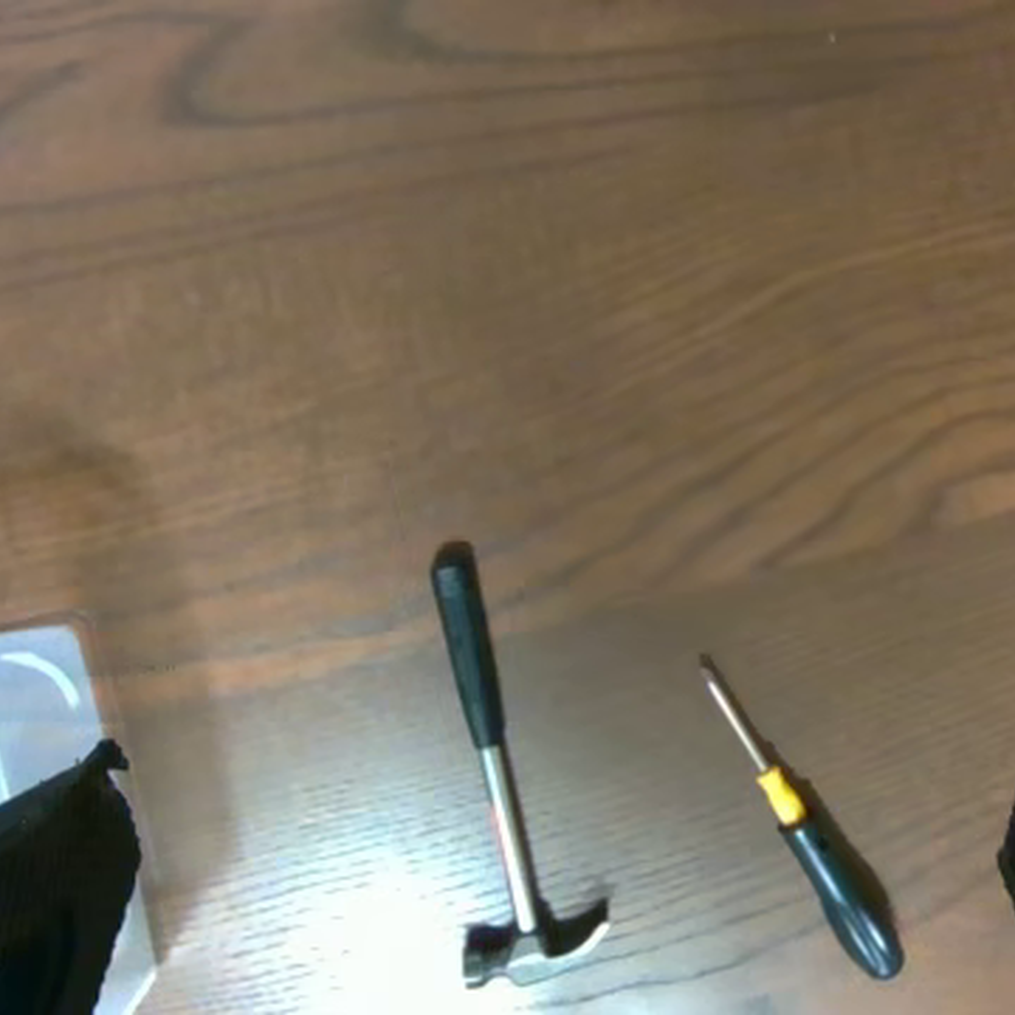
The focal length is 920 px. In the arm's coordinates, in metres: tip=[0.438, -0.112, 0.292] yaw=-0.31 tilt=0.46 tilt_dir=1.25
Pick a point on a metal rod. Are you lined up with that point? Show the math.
Metal rod: at (497, 773)
Spot straight below the gripper: (562, 605)
Offset right in the image: about -0.028 m
Offset up in the image: about -0.072 m
Image right, in the arm's axes = (cos(yaw), sin(yaw)) = (cos(-0.31), sin(-0.31)) = (0.952, -0.305)
Image up, in the arm's axes = (-sin(yaw), cos(yaw)) = (0.305, 0.952)
Move = offset right * image right + offset up * image up = -0.028 * (0.952, -0.305) + (-0.072) * (0.305, 0.952) = (-0.049, -0.060) m
Goal = tip + move = (0.438, -0.112) + (-0.049, -0.060) = (0.389, -0.172) m
Length of the move = sqrt((-0.049)^2 + (-0.060)^2) = 0.077 m
Lined up (within 0.02 m)? 0.077 >= 0.02, so no
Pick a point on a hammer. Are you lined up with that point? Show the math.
Hammer: at (523, 948)
Spot straight below the gripper: (562, 605)
Offset right in the image: about -0.017 m
Offset up in the image: about -0.147 m
Image right, in the arm's axes = (cos(yaw), sin(yaw)) = (cos(-0.31), sin(-0.31)) = (0.952, -0.305)
Image up, in the arm's axes = (-sin(yaw), cos(yaw)) = (0.305, 0.952)
Move = offset right * image right + offset up * image up = -0.017 * (0.952, -0.305) + (-0.147) * (0.305, 0.952) = (-0.061, -0.135) m
Goal = tip + move = (0.438, -0.112) + (-0.061, -0.135) = (0.377, -0.247) m
Length of the move = sqrt((-0.061)^2 + (-0.135)^2) = 0.148 m
Lined up (within 0.02 m)? 0.148 >= 0.02, so no
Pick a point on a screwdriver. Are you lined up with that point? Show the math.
Screwdriver: at (835, 869)
Spot straight below the gripper: (562, 605)
Offset right in the image: about 0.115 m
Offset up in the image: about -0.110 m
Image right, in the arm's axes = (cos(yaw), sin(yaw)) = (cos(-0.31), sin(-0.31)) = (0.952, -0.305)
Image up, in the arm's axes = (-sin(yaw), cos(yaw)) = (0.305, 0.952)
Move = offset right * image right + offset up * image up = 0.115 * (0.952, -0.305) + (-0.110) * (0.305, 0.952) = (0.076, -0.140) m
Goal = tip + move = (0.438, -0.112) + (0.076, -0.140) = (0.514, -0.252) m
Length of the move = sqrt(0.076^2 + (-0.140)^2) = 0.159 m
Lined up (within 0.02 m)? 0.159 >= 0.02, so no
